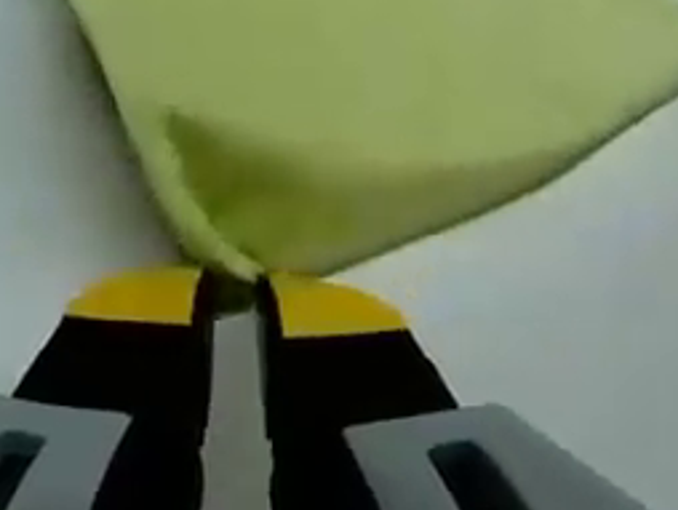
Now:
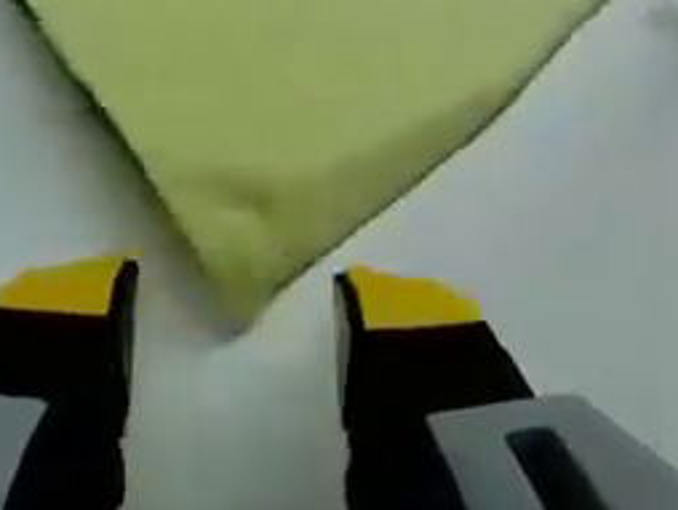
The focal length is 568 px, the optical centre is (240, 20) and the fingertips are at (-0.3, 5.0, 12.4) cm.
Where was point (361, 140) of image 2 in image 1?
[384, 164]
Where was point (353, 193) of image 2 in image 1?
[362, 220]
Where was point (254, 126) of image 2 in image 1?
[268, 125]
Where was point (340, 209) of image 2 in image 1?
[342, 233]
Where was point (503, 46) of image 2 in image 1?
[565, 109]
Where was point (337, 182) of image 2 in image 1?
[345, 203]
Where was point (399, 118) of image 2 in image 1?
[432, 155]
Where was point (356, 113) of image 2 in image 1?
[389, 137]
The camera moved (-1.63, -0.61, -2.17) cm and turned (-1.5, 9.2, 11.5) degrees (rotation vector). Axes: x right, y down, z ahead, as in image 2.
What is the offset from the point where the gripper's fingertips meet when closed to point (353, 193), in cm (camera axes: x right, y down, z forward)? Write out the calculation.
Same point in image 1: (362, 220)
Lens distortion: noticeable, but triangulation still works here
With the camera's turn undone = (362, 220) rotated by (1.5, -9.2, -11.5) degrees = (303, 180)
Disparity in x = 303 - 353 = -50 px
Pixels from centre = 303 - 240 = 63 px
Depth = (focal length × move right - pixels from centre × move ahead) / disparity = (568 × (-1.63) - 63 × (-2.17)) / (-50) = (-925.84 - (-136.71)) / (-50) = -789.13 / (-50) = 15.8 cm
Right of the camera ≈ 3.3 cm
Down from the camera ≈ 5.1 cm
From the fingertips = (right, down, depth) - fingertips = (3.3, 5.1, 15.8) - (-0.3, 5.0, 12.4) = (3.6, 0.1, 3.4) cm
Is that point where the fingertips would close? no
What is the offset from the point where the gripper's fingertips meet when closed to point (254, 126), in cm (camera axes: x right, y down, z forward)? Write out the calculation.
Same point in image 1: (268, 125)
Lens distortion: small
With the camera's turn undone = (268, 125) rotated by (1.5, -9.2, -11.5) degrees = (196, 111)
Disparity in x = 196 - 254 = -58 px
Pixels from centre = 196 - 240 = -44 px
Depth = (focal length × move right - pixels from centre × move ahead) / disparity = (568 × (-1.63) - (-44) × (-2.17)) / (-58) = (-925.84 - 95.48) / (-58) = -1021.32 / (-58) = 17.6 cm
Right of the camera = (x - centre x) × depth / focal length = (254 - 240) × 17.6 / 568 = 0.4 cm
Down from the camera = (y - centre y) × depth / focal length = (126 - 20) × 17.6 / 568 = 3.3 cm
From the fingertips = (right, down, depth) - fingertips = (0.4, 3.3, 17.6) - (-0.3, 5.0, 12.4) = (0.7, -1.7, 5.2) cm
Is that point where the fingertips would close? no
